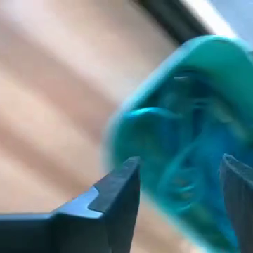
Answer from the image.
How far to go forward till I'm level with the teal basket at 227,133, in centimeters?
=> 5.9 centimeters
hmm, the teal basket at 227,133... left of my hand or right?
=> right
